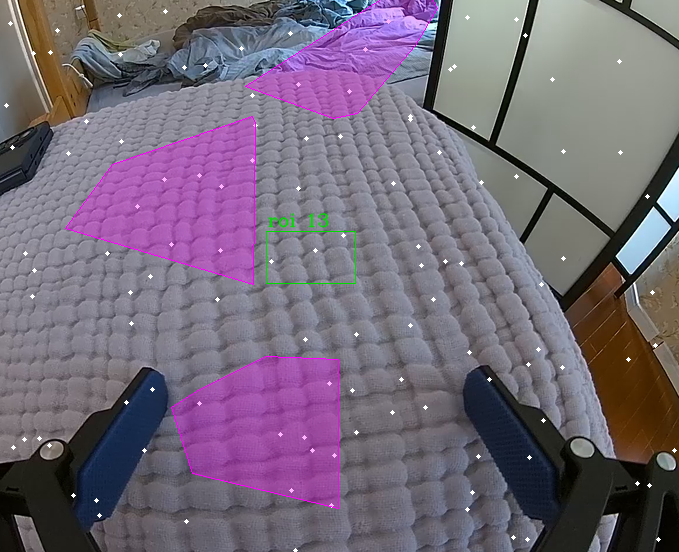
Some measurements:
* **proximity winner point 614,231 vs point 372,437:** point 372,437
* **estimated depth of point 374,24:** 1345 millimeters
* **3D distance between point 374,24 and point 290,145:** 1593 millimeters
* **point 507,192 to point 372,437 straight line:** 1050 millimeters
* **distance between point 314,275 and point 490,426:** 79 millimeters
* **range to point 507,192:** 977 millimeters
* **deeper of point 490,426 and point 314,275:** point 314,275
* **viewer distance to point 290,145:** 179 millimeters
